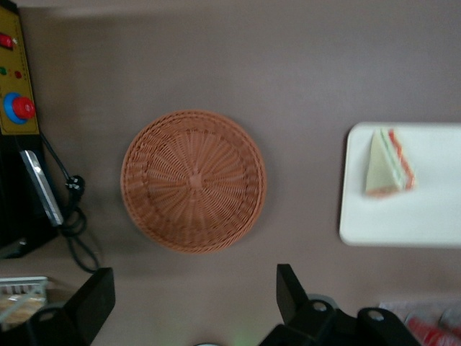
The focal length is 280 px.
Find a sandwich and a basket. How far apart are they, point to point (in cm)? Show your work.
Sandwich: pixel (390, 174), depth ≈ 59.4 cm
Basket: pixel (194, 171), depth ≈ 60.0 cm
Gap across the image ≈ 41.8 cm
Depth gap = 60.0 - 59.4 = 0.6 cm
Distance = √(gap across the image² + depth gap²) = √(41.8² + 0.6²) = 41.8 cm
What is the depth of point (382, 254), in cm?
64.6
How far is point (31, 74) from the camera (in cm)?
58.2
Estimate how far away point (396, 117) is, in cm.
59.6
